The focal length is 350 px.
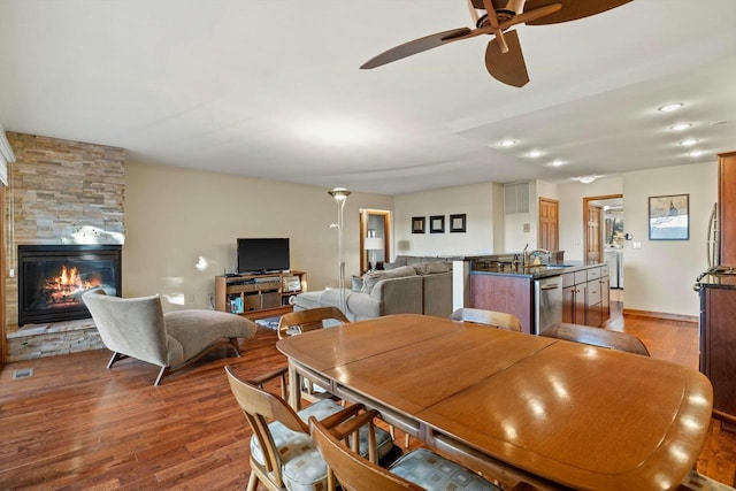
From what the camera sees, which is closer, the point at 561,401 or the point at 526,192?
the point at 561,401

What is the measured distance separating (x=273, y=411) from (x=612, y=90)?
3.09 m

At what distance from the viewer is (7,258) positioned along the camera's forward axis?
3.84 metres

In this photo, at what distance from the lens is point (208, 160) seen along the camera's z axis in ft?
16.6

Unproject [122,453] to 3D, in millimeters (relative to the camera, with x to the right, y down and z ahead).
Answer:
(-1484, 1258, 2121)

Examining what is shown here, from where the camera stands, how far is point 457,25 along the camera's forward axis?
204 cm

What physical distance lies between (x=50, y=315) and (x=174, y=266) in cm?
163

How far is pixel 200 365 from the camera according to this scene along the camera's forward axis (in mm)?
3658

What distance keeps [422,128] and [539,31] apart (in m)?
1.71

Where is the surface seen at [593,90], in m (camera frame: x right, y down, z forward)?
(1.73, -1.19, 2.68)

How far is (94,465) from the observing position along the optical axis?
2018mm

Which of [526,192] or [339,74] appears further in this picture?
[526,192]

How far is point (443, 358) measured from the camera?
1475 mm

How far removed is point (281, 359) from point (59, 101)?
3077 millimetres

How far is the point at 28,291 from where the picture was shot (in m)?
4.02

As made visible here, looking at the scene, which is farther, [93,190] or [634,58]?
[93,190]

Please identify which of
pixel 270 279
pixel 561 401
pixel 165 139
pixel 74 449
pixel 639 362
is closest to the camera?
pixel 561 401

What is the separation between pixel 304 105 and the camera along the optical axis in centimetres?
307

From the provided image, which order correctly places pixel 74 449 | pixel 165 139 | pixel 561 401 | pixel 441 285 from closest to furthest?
pixel 561 401
pixel 74 449
pixel 165 139
pixel 441 285

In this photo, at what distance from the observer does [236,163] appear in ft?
17.3

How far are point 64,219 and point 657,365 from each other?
546 centimetres

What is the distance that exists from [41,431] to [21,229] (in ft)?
8.82

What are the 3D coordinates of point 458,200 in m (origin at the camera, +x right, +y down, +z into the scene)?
(1.94, -0.97, 7.55)
